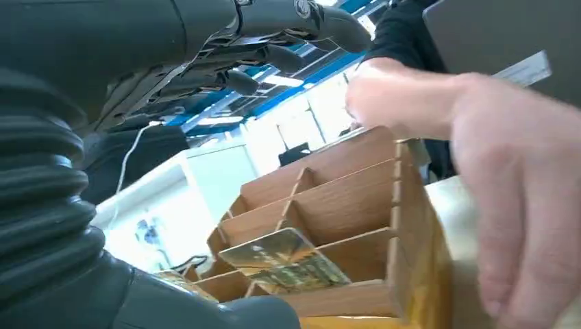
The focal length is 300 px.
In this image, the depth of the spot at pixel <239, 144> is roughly 727 mm.
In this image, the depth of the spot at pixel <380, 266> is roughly 185 mm.
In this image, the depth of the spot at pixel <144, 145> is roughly 703 mm.
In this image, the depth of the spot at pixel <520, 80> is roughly 304 mm.
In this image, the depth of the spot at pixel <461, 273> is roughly 266 mm.
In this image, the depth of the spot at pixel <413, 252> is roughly 185 mm.
